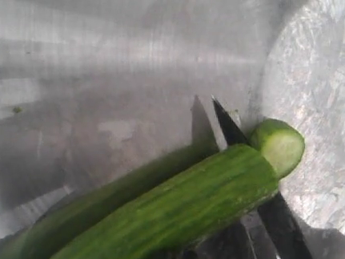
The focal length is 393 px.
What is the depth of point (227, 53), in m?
0.143
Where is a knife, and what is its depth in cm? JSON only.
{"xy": [291, 240], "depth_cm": 15.3}
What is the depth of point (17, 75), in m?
0.112
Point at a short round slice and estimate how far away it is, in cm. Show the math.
Position in the image: (279, 144)
Endpoints: (262, 121), (296, 165)
Apparent span = sqrt((296 - 262)^2 + (165 - 121)^2) = 56 px
Actual span: about 2.2 cm
Distance from the camera = focal length * actual span / apparent span = 393 * 2.2 / 56 = 15.4 cm
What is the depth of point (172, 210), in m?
0.115
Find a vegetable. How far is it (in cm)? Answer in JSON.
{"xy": [154, 236], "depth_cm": 11.1}
